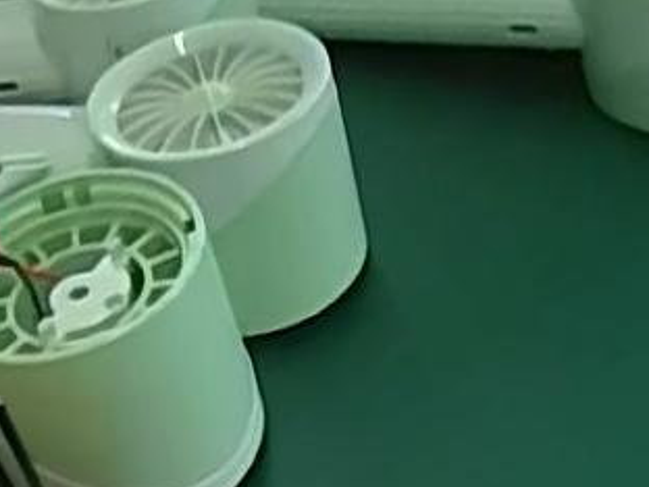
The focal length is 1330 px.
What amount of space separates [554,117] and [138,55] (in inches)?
5.50

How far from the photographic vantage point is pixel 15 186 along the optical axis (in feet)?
1.024

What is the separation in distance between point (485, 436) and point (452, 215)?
0.219ft

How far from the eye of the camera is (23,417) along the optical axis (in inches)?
11.09

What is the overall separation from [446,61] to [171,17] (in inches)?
4.01

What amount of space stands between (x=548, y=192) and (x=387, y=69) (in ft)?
0.204

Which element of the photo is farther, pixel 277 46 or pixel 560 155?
pixel 560 155

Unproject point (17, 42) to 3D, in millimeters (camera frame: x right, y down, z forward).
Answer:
(-93, -61, 400)

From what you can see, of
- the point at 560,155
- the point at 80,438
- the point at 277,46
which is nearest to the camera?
the point at 80,438

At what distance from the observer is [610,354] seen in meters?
0.395

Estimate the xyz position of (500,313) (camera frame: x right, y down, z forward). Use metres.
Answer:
(0.051, 0.020, 0.391)

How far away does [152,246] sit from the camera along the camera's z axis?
30.5 centimetres

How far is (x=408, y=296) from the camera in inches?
14.91

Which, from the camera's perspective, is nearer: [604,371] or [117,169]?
[117,169]

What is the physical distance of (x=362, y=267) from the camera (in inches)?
14.22

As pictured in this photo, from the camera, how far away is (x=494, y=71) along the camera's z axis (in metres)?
0.418

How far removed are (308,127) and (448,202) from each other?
0.094 meters

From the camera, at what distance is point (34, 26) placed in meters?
0.390

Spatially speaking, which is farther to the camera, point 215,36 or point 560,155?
point 560,155

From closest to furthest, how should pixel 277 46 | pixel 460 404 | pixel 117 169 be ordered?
pixel 117 169
pixel 277 46
pixel 460 404

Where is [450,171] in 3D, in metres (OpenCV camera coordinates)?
(0.038, -0.022, 0.406)

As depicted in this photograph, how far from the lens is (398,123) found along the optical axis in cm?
40.4
